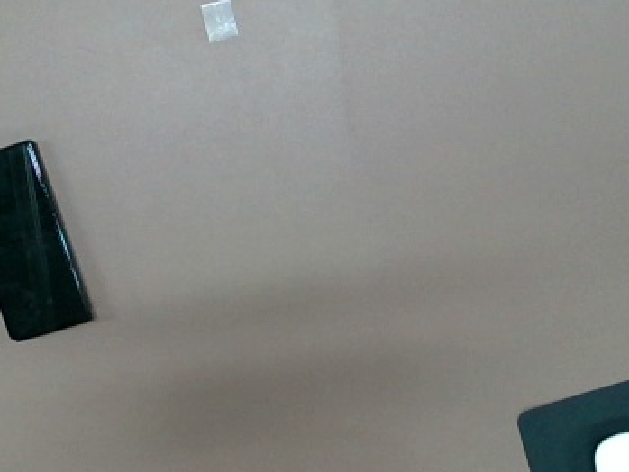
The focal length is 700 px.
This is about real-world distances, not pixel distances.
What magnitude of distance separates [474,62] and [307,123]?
14.1cm

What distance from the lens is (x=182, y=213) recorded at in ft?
1.860

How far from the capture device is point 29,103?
546 millimetres

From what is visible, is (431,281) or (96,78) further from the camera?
(431,281)

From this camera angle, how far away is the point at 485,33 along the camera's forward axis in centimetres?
56.3

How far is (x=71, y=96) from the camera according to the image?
54.7cm

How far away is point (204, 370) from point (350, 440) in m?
0.139

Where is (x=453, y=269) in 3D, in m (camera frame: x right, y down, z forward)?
(0.113, 0.027, 0.589)

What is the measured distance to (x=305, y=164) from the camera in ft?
1.864

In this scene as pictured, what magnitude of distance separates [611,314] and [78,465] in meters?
0.470

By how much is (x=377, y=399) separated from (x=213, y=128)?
0.265 meters

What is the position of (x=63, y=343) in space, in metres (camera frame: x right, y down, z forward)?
(-0.212, 0.091, 0.575)

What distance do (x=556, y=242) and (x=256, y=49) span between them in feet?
0.951

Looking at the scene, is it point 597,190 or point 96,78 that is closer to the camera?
point 96,78

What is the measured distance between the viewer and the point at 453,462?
2.007ft

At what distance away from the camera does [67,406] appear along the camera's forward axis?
58.2cm

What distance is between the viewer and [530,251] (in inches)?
23.26

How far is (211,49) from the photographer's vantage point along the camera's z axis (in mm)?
550

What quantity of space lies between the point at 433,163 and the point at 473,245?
7.6 centimetres

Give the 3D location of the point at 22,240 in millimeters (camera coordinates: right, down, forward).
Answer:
(-239, 4, 553)
